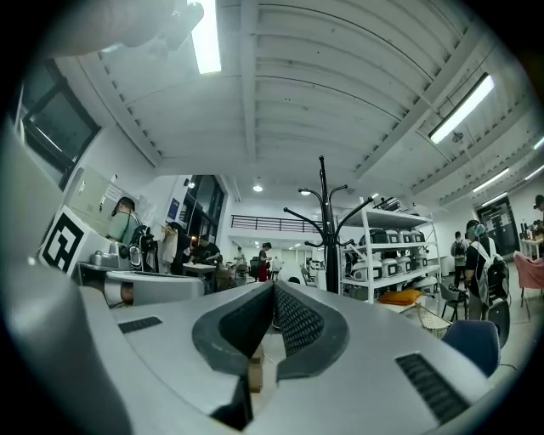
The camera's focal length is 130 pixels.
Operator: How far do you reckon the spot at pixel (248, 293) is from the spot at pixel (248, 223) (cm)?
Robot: Roughly 504.3 centimeters.
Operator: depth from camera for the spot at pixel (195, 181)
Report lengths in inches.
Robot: Somewhere near 147.8 inches.
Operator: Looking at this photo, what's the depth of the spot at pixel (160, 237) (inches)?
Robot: Roughly 74.5 inches.
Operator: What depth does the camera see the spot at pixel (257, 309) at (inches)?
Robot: Maybe 3.2 inches.
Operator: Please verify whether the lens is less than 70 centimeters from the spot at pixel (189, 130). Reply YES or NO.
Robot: NO
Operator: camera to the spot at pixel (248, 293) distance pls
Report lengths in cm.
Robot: 8.5 centimeters, roughly.
